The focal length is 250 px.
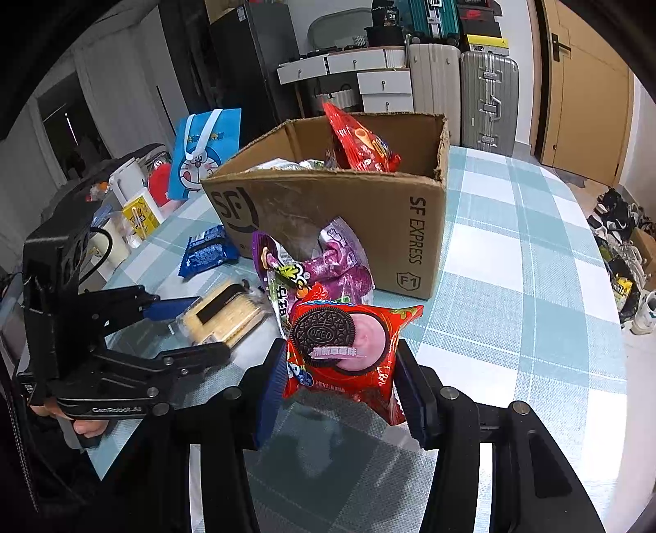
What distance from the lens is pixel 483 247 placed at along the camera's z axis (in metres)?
0.255

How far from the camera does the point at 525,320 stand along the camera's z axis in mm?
188

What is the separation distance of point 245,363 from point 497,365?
219 mm

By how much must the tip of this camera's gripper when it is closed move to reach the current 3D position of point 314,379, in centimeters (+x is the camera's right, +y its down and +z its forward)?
(-1.3, 0.8, -1.9)

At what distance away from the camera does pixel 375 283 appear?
0.232 meters

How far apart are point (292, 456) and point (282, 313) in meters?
0.114

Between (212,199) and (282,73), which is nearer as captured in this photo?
(212,199)

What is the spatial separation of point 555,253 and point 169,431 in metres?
0.377

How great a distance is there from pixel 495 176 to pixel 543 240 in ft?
0.573

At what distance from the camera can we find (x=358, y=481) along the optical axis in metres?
0.135

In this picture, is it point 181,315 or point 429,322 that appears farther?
point 181,315

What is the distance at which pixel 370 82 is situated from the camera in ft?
4.830

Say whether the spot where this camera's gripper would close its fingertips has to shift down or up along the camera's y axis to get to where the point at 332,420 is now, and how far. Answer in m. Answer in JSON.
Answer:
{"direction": "down", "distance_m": 0.065}

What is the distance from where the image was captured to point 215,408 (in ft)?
0.217

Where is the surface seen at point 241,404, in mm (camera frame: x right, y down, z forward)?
(-32, 39, 71)

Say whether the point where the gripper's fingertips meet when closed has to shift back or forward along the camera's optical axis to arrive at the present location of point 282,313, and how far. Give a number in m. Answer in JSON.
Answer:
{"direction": "forward", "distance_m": 0.066}

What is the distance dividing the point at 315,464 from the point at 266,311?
0.144 meters

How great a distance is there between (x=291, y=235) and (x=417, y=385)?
0.177 meters

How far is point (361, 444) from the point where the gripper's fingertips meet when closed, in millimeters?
83

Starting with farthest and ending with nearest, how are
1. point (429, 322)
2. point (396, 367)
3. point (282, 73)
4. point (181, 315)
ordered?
point (282, 73)
point (181, 315)
point (429, 322)
point (396, 367)

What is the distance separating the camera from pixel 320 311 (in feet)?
0.404

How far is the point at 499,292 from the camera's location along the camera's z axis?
214 millimetres

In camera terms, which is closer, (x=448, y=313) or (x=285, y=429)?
(x=285, y=429)

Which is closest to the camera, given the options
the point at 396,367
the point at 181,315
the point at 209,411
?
the point at 209,411

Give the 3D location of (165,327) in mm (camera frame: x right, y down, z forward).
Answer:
(-215, 53, 252)

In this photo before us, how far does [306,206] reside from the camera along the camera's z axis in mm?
188

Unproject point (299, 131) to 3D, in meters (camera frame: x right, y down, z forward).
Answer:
(-0.060, -0.225, 0.321)
